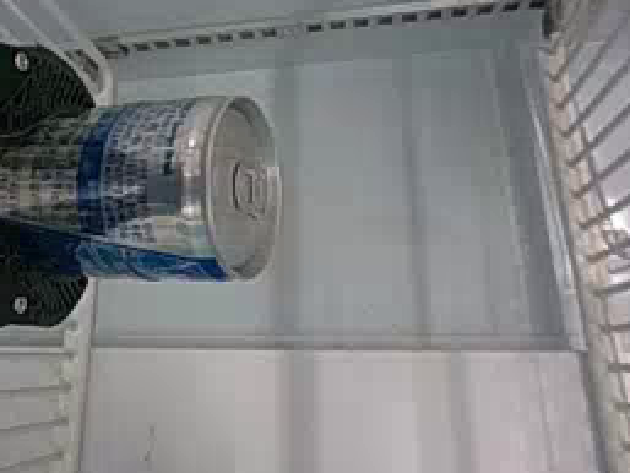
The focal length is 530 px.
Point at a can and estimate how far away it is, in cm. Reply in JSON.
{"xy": [131, 192], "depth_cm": 13.9}
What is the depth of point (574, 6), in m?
0.27
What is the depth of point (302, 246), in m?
0.32
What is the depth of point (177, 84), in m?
0.37
